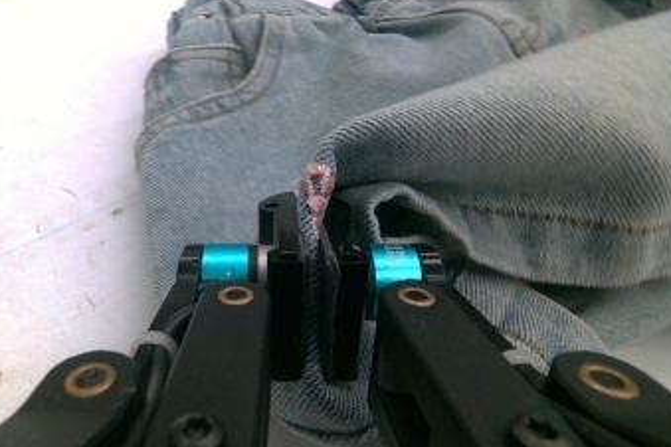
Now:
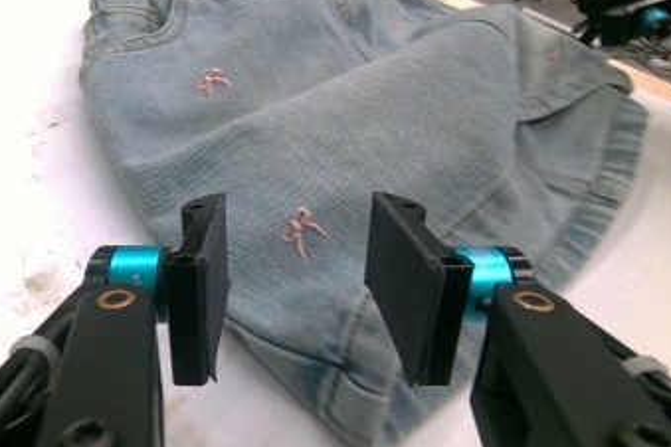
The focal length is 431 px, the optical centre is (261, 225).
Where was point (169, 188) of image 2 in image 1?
hidden
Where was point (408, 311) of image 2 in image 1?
on the gripper
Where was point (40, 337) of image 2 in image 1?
on the gripper
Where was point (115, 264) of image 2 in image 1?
on the gripper
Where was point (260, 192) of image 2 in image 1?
hidden
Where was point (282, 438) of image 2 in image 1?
out of view
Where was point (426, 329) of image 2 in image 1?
on the gripper
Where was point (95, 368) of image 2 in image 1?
on the gripper
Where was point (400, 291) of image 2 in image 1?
on the gripper
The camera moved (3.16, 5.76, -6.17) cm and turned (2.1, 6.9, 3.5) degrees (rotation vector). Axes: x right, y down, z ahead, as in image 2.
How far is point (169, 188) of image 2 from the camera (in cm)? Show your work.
In image 1: hidden, so can't triangulate
Depth by eye ≈ 18.5 cm
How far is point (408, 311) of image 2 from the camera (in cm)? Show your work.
In image 1: it moves with the camera, so can't triangulate
Depth by eye ≈ 8.9 cm
